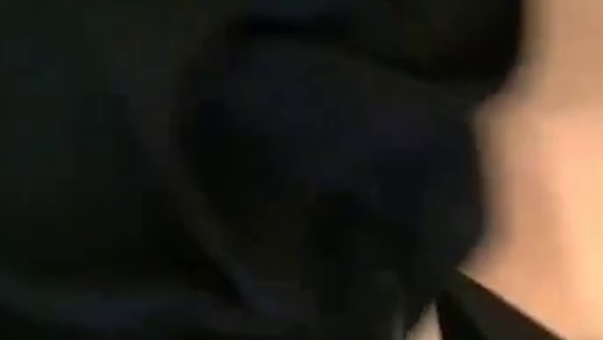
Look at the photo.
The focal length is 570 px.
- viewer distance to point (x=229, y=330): 185 millimeters
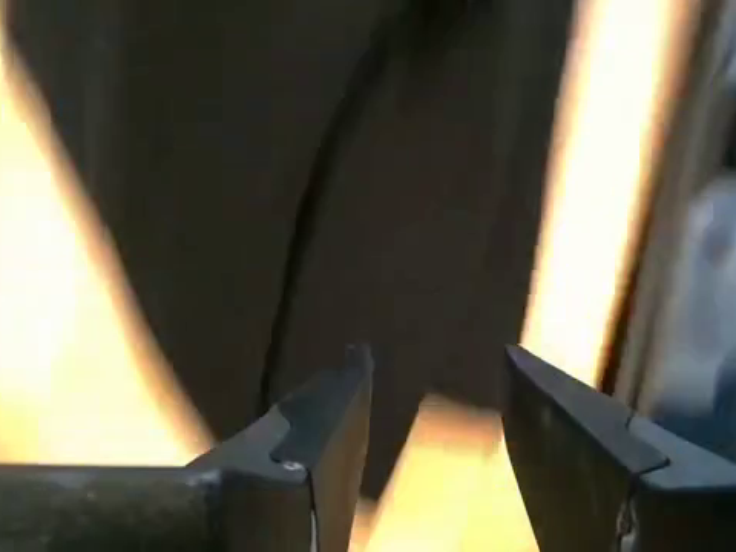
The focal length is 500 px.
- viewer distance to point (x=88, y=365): 214 millimeters
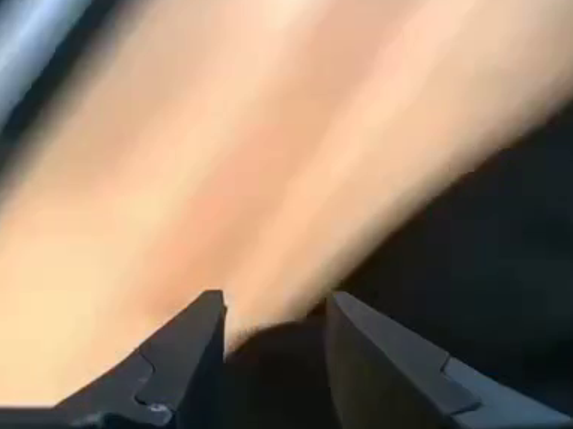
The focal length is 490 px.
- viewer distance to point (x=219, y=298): 99 millimeters
